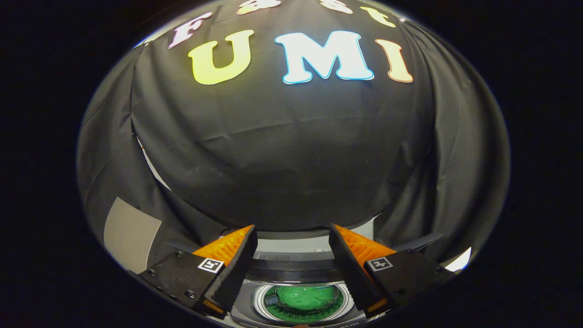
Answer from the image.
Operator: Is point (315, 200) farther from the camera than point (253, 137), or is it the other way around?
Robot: point (315, 200)
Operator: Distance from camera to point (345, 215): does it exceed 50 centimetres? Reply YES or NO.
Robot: YES
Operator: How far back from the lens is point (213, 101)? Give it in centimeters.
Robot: 50.9 centimetres
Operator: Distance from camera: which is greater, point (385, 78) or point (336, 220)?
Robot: point (336, 220)
